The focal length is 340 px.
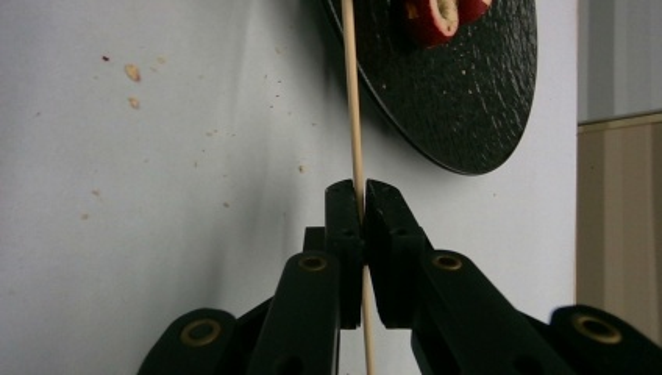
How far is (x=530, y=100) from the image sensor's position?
22.4 centimetres

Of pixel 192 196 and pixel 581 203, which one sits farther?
pixel 581 203

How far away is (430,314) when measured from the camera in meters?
0.06

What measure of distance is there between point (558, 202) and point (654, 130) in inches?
48.64

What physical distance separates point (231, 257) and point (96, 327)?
3.8 cm

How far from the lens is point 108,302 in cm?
8.5

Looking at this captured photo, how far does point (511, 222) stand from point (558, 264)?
0.12 meters

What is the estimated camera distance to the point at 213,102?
0.347ft

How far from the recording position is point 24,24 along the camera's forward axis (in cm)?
7.7

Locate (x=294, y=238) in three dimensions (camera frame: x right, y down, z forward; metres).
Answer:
(-0.013, 0.019, 0.124)

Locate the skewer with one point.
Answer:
[355,102]

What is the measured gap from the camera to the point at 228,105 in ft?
0.36

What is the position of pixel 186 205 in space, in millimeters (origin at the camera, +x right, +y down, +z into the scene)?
(-42, 5, 99)

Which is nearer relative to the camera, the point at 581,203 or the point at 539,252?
the point at 539,252

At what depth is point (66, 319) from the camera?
0.08m

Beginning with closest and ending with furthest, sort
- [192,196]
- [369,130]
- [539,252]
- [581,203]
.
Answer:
[192,196] < [369,130] < [539,252] < [581,203]

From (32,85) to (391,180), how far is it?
13.1 cm

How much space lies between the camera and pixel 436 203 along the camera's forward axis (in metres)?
0.19
